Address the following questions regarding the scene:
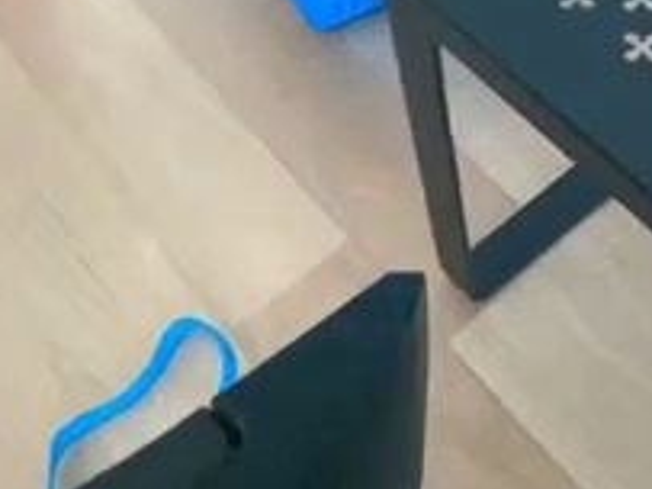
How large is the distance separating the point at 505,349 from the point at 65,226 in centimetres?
15.2

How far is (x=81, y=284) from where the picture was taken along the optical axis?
1.159 feet

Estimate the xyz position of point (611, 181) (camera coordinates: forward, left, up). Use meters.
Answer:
(0.165, -0.046, 0.010)

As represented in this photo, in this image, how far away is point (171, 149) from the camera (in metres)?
0.37

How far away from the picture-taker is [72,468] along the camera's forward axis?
1.064 feet

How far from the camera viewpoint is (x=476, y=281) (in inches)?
12.40

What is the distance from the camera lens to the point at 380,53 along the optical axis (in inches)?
14.66

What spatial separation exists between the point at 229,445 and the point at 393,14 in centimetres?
15.1

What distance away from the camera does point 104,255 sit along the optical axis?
1.168 feet

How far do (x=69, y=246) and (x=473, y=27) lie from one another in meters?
0.22

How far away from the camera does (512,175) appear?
1.107ft

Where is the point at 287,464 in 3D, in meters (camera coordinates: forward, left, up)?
(0.069, 0.002, -0.014)

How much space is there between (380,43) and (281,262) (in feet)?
0.30

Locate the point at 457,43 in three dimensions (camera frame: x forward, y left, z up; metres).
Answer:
(0.181, -0.023, 0.035)

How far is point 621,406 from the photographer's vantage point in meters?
0.29

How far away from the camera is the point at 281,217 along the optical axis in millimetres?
349
